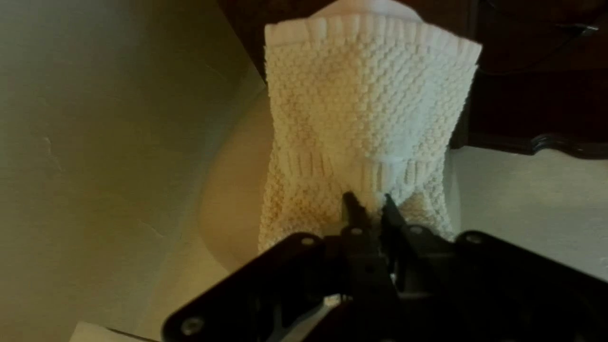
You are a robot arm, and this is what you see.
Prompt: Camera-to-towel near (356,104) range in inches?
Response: 5.7 in

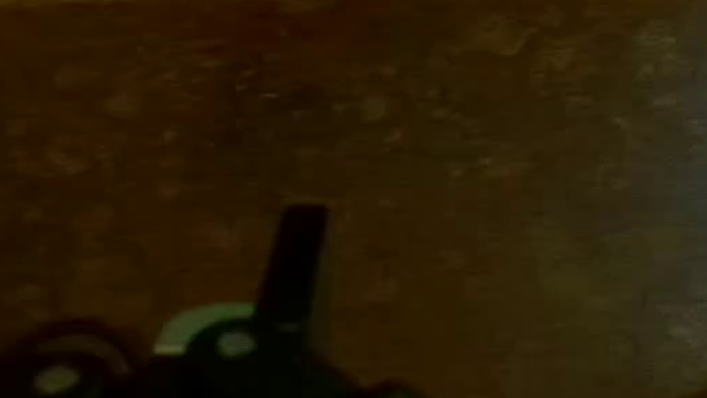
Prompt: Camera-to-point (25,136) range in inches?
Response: 16.4 in

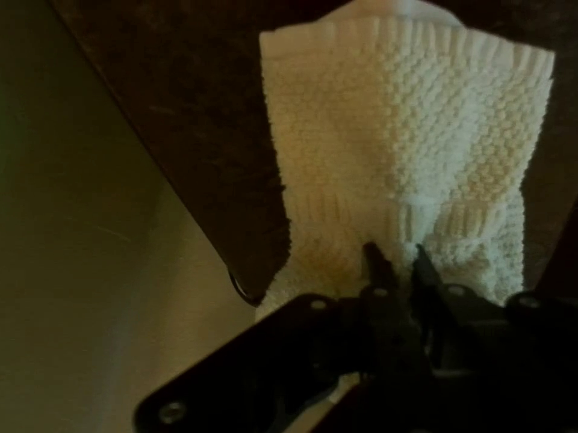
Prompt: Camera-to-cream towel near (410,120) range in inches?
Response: 5.7 in

